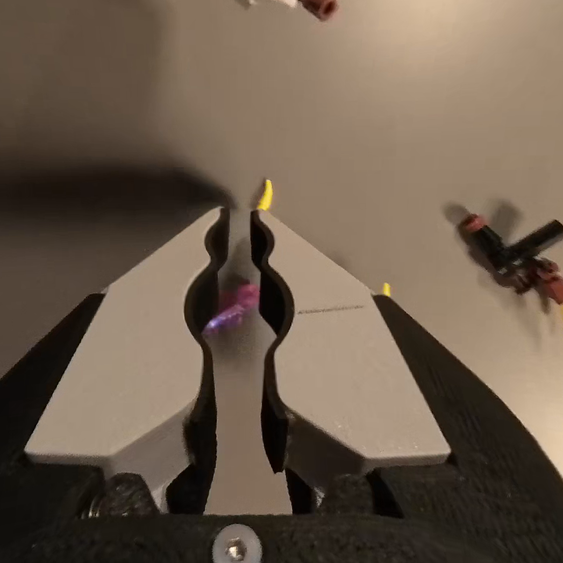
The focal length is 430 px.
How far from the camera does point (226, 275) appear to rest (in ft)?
0.527

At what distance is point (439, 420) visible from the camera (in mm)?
74

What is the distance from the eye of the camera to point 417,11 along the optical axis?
0.160 metres

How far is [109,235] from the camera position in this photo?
0.158 meters

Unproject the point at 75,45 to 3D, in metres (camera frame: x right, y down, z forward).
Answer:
(-0.081, -0.092, 0.155)

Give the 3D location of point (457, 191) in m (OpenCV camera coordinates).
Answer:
(0.063, -0.034, 0.162)

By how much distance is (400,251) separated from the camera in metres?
0.162

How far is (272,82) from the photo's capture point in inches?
6.24

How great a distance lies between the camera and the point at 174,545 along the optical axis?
0.171 feet

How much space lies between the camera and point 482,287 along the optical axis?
0.164 m

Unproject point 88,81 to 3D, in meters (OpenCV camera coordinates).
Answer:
(-0.075, -0.078, 0.156)

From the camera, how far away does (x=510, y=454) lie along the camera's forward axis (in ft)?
0.230
